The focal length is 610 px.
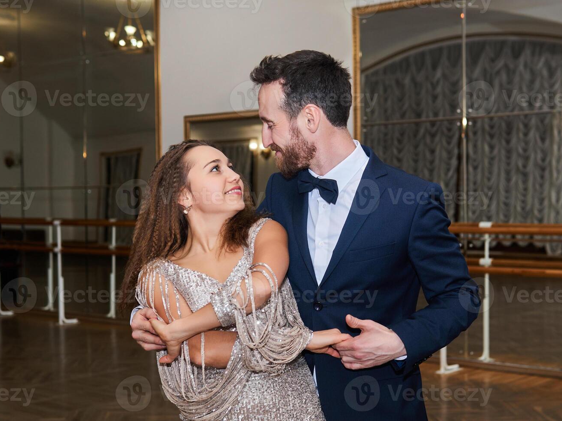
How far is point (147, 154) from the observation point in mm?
6765

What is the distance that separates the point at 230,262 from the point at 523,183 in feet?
12.4

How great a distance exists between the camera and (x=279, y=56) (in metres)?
1.90

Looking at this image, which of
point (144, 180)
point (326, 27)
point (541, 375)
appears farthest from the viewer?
point (144, 180)

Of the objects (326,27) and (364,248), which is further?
(326,27)

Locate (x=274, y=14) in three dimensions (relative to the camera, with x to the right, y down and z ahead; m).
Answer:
(-0.07, -1.86, 5.80)

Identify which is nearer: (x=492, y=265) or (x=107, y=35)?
(x=492, y=265)

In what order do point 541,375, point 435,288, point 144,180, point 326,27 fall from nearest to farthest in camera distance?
1. point 435,288
2. point 541,375
3. point 326,27
4. point 144,180

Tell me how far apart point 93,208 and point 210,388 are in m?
5.91

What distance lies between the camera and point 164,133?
6645mm

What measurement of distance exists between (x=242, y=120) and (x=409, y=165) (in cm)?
176

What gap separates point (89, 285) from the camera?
7147 mm

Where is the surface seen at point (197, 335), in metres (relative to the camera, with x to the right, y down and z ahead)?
(-0.22, 0.33, 1.61)

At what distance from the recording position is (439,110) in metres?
5.16

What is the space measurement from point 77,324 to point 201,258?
5547 mm

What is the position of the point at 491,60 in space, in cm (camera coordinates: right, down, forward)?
(168, -120, 492)

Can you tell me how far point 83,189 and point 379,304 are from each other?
20.2ft

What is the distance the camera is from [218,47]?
20.5 feet

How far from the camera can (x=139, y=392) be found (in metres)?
4.18

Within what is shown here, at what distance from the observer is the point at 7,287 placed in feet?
25.9

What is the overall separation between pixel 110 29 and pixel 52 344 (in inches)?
140

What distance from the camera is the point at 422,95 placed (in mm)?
5234
